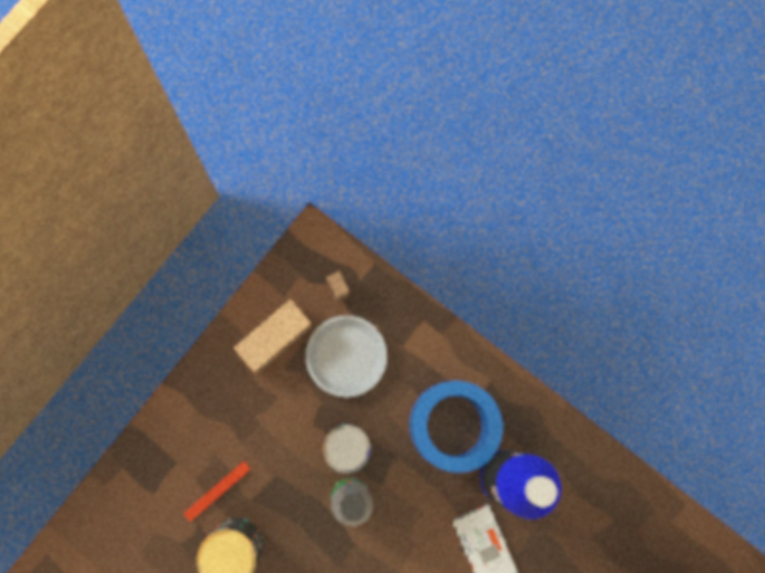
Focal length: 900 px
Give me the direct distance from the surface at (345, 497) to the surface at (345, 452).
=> About 5.3 centimetres.
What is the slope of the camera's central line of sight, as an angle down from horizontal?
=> About 82 deg.
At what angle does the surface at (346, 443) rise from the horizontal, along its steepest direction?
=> About 0 deg.
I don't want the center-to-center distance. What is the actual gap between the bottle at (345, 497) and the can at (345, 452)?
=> About 1.5 centimetres.
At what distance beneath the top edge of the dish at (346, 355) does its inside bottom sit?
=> About 1.9 centimetres.
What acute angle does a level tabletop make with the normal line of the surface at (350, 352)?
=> About 90 deg.
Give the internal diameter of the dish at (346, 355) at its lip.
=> About 9.5 centimetres.
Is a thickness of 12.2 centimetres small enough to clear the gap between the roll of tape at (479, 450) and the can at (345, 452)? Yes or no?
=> No.
